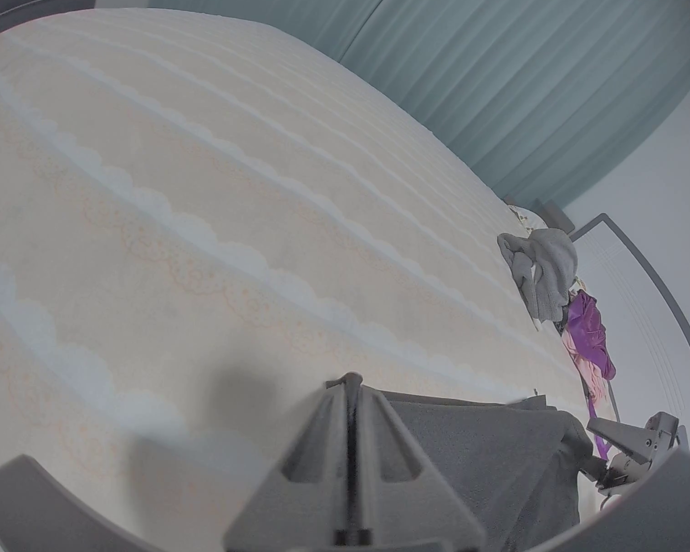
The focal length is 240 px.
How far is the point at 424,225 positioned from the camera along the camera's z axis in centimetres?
25.1

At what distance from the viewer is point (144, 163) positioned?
0.102 meters

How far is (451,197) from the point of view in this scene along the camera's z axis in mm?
396

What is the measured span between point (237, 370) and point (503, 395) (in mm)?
210

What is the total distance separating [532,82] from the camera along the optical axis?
0.792 metres

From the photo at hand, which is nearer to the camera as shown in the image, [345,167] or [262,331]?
[262,331]

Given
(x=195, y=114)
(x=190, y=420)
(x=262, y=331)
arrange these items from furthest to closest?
(x=195, y=114), (x=262, y=331), (x=190, y=420)

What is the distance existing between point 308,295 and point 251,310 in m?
0.031

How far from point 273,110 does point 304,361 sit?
248mm

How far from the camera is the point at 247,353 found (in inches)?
3.54

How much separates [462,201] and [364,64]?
112.2 centimetres

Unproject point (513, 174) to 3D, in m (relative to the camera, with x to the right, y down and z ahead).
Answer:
(1.054, -0.632, 1.197)

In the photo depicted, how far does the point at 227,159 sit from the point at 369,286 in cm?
12.9

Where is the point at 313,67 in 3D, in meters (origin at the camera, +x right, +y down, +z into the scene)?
(-0.083, -0.515, 0.461)

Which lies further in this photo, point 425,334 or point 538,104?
point 538,104

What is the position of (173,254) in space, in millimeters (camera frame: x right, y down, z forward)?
(-77, -9, 92)

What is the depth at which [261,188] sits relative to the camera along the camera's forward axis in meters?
0.143

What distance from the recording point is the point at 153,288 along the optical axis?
0.263 feet

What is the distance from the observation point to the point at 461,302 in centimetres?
20.7

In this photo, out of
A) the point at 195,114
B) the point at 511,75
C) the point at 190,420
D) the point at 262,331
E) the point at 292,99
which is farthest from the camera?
the point at 511,75

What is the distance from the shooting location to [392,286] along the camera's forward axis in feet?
0.534

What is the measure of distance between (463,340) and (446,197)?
289 millimetres
